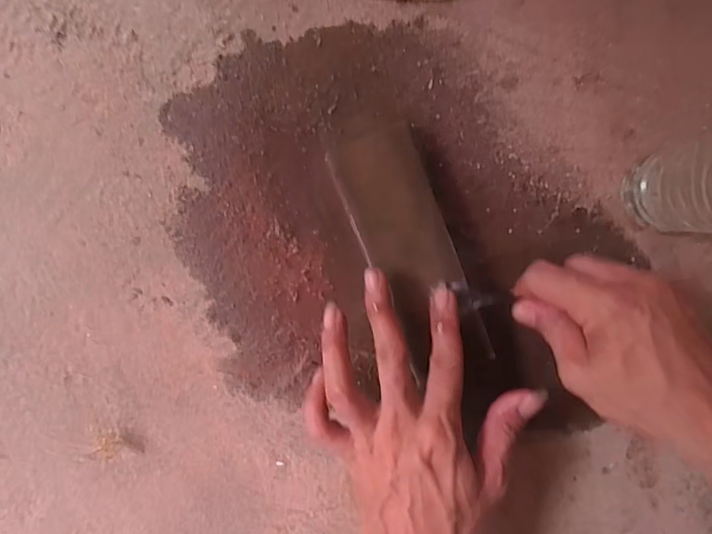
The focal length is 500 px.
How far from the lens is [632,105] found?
36.4cm

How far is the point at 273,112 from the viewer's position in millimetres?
364

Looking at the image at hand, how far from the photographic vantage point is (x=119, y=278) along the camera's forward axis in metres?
0.379

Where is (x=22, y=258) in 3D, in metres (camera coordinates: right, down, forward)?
(-0.258, -0.006, 0.379)

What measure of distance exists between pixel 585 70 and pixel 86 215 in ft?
1.251

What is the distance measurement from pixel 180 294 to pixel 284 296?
8.1 centimetres

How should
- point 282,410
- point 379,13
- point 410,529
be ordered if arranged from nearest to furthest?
point 410,529
point 379,13
point 282,410

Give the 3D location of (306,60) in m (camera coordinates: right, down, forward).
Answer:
(-0.036, -0.148, 0.361)

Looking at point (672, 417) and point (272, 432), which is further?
point (272, 432)

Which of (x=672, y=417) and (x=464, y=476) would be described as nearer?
(x=672, y=417)

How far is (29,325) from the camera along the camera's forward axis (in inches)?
15.15

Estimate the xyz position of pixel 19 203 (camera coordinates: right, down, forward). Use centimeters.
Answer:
(-25.7, -4.9, 37.7)

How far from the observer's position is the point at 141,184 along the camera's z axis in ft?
1.229

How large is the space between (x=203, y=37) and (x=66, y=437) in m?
0.328

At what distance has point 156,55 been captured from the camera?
362mm

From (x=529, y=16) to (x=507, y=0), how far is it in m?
0.019

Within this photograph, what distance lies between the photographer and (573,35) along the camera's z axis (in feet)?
1.160

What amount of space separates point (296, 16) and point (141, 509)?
0.407 meters

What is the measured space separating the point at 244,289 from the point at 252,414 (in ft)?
0.334

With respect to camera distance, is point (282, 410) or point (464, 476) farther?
point (282, 410)

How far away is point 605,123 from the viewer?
0.367m

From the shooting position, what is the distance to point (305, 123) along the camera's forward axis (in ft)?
1.198

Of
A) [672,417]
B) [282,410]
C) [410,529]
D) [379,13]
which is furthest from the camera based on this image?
[282,410]
